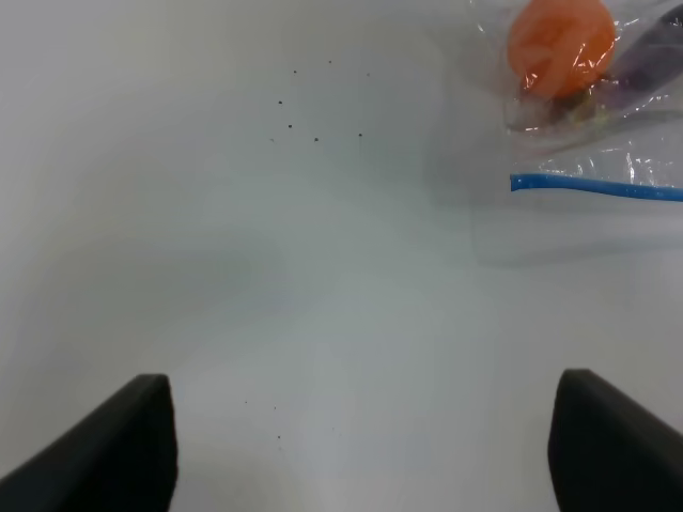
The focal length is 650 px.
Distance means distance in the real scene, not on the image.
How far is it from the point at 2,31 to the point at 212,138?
23.2cm

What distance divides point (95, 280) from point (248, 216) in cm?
11.0

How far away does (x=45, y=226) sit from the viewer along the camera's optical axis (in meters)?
0.455

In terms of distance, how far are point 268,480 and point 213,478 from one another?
0.099ft

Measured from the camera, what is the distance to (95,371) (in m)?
0.391

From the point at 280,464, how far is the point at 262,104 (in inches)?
11.58

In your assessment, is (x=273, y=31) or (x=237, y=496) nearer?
(x=237, y=496)

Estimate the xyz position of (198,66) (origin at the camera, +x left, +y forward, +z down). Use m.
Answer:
(0.121, 0.553, -0.160)

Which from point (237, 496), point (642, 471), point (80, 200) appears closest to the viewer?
point (642, 471)

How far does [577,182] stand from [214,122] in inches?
11.09

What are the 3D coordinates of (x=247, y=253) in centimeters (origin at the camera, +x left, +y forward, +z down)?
(6.5, 44.5, -0.1)

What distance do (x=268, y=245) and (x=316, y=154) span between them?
0.092m

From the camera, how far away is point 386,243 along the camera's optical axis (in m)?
0.453

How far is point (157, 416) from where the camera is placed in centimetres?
11.4

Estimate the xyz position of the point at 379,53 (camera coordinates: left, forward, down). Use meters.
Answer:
(-0.033, 0.566, -0.175)

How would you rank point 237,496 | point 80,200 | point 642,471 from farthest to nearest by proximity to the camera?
point 80,200 → point 237,496 → point 642,471

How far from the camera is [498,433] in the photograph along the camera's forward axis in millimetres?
372

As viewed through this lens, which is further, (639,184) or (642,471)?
(639,184)

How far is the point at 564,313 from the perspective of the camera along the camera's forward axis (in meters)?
0.422

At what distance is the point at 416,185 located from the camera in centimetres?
48.5

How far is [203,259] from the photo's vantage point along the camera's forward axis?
0.442 metres

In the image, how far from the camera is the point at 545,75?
51.1 cm
